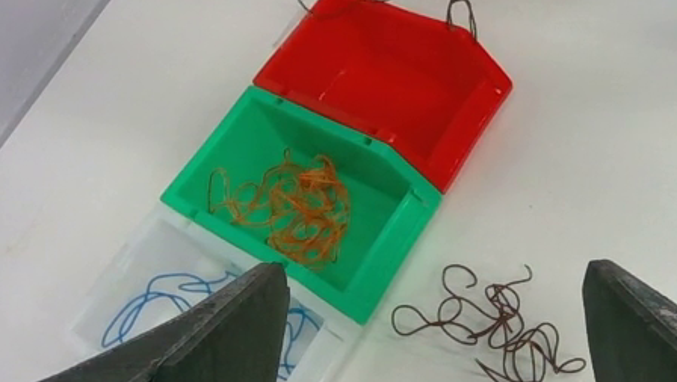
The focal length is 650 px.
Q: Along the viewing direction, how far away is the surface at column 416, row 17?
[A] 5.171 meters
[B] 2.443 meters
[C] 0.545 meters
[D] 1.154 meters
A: [C] 0.545 meters
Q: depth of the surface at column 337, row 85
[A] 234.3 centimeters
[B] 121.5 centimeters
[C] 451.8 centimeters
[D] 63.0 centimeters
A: [D] 63.0 centimeters
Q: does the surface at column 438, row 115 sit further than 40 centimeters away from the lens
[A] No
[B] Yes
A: [B] Yes
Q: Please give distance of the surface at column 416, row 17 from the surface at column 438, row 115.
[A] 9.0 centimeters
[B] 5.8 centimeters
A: [A] 9.0 centimeters
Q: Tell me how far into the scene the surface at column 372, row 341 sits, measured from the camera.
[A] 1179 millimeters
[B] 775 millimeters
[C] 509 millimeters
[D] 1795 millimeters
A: [C] 509 millimeters
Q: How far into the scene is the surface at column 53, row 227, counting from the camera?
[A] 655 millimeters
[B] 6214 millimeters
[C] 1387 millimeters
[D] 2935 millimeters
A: [A] 655 millimeters
